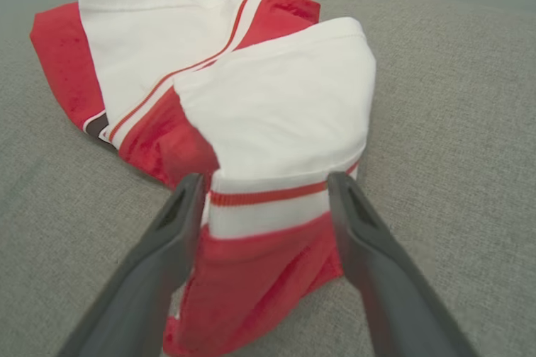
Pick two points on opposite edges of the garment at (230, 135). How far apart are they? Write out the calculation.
Physical size: about 13.4 cm
Endpoints: (147, 172), (373, 74)
Size in pixels = sqrt((373 - 147)^2 + (172 - 74)^2) = 246 px
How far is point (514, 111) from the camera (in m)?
0.202
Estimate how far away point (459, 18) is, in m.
0.299
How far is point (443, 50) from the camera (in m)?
0.255
